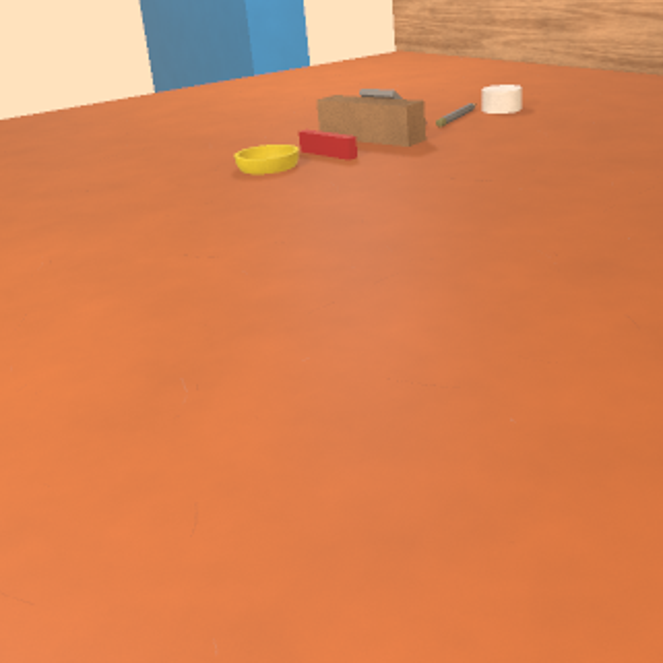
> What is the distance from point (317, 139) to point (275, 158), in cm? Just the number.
7.1
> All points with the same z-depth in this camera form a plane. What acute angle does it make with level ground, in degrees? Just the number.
65
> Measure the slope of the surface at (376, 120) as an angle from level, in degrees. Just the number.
90
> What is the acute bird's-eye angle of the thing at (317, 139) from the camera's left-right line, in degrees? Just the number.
47
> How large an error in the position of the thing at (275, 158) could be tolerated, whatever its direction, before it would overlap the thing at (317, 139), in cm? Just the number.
2.6
